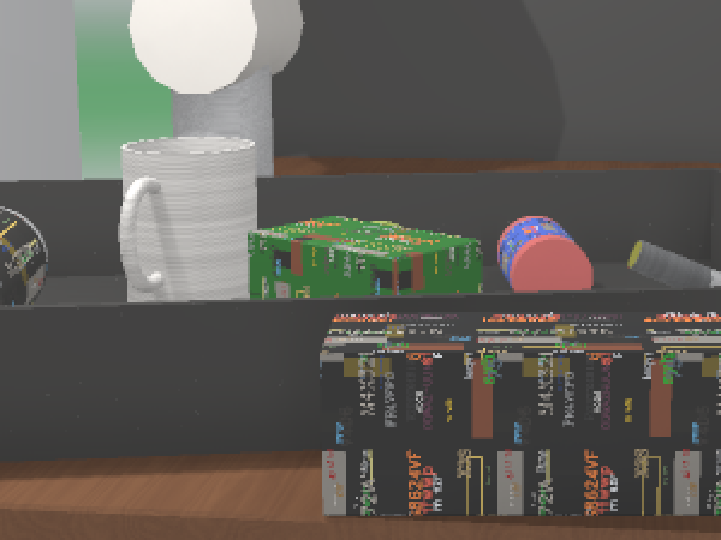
(1) Who's closer to the camera, the bottle at 541,258 or the box at 546,414? Answer in JSON.
Solution: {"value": "box"}
(2) Depth of the battery at 674,267 from the viewer in inches? Answer in JSON.
Solution: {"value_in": 32.1}
(3) What's the distance from my viewpoint to the mug at 188,217 in inches? Answer in JSON.
Solution: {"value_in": 36.6}
(4) I need to know: is the spot at pixel 441,135 over 100 in from the camera? Answer in JSON.
Solution: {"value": false}
(5) Estimate the distance from the camera to the spot at pixel 306,236. (Unit: inches) Answer in JSON.
Solution: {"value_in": 32.7}
(6) Next, the distance between the mug at 188,217 and the battery at 674,267. (Unit: inches) Answer in JSON.
Solution: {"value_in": 12.4}
